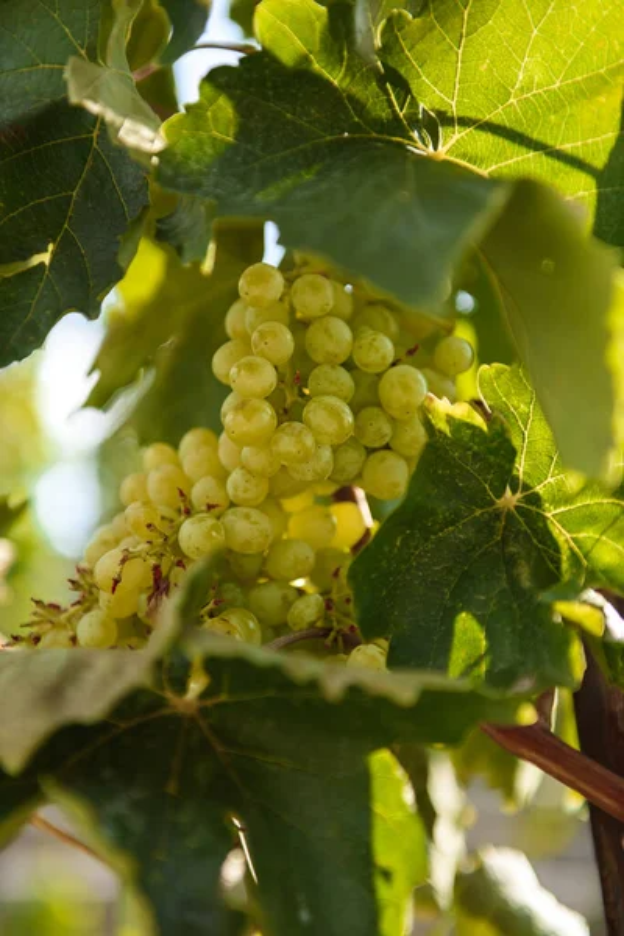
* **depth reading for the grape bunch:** 52.0 centimeters
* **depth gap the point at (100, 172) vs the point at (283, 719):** 8.5 centimeters
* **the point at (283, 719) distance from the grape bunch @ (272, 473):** 9.8 centimeters
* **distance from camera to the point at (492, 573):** 49.6 centimeters
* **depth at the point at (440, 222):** 41.6 centimeters
